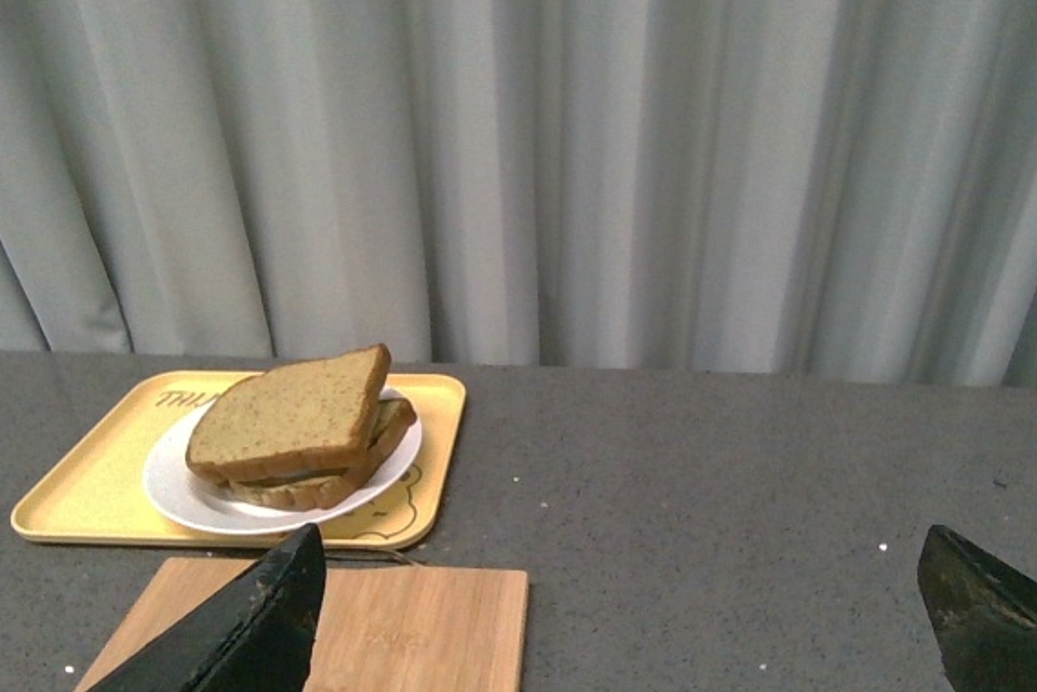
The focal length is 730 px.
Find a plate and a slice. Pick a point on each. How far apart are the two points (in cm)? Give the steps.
Plate: pixel (186, 498), depth ≈ 51.4 cm
Slice: pixel (295, 418), depth ≈ 51.0 cm
Gap in the image plane ≈ 9.8 cm
Depth gap = 51.4 − 51.0 = 0.4 cm
Distance = √(gap in the image plane² + depth gap²) = √(9.8² + 0.4²) = 9.8 cm
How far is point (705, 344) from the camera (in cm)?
74.6
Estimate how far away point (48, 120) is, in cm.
64.0
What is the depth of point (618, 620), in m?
0.448
